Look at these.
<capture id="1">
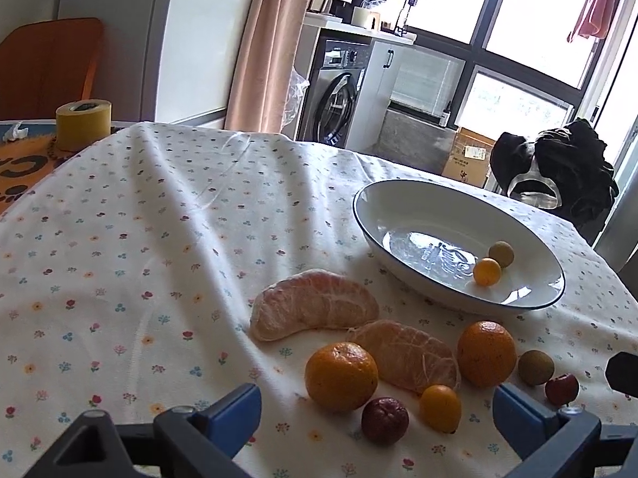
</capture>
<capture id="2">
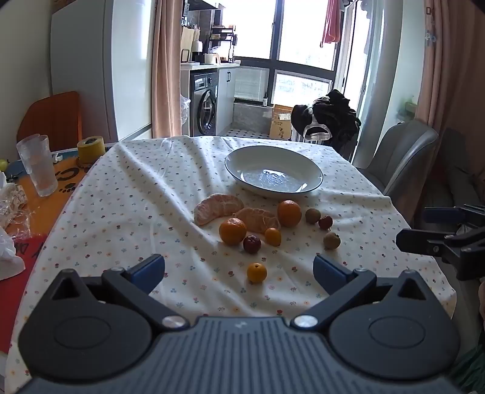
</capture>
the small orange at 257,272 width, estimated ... 1.0 in
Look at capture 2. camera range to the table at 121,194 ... 15.8 in
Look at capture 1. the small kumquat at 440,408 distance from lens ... 8.7 in
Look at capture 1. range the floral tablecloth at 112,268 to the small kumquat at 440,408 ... 9.6 in
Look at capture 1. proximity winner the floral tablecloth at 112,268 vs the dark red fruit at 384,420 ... the dark red fruit
